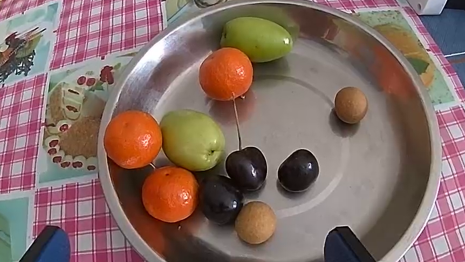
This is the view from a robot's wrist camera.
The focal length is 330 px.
Is a right pan the correct fix for the steel dish at 407,199 being off-centre?
Answer: Yes
To shove the steel dish at 407,199 toward the middle of the image, which side of it do you press on, left or right?
Answer: Right
